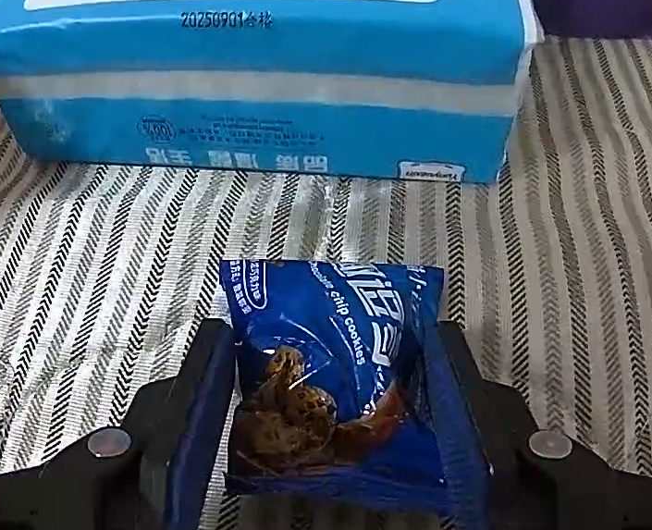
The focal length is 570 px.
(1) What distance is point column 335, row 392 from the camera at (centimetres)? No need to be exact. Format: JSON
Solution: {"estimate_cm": 11}
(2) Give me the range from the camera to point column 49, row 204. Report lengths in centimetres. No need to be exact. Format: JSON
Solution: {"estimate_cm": 16}
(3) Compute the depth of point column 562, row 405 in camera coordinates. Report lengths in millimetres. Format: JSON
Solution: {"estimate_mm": 125}
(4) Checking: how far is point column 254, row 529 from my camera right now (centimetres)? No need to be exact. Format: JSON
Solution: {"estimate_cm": 12}
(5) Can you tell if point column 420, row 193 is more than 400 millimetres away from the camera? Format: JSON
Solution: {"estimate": false}
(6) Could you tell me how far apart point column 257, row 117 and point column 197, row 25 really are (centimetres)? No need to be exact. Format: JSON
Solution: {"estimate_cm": 3}
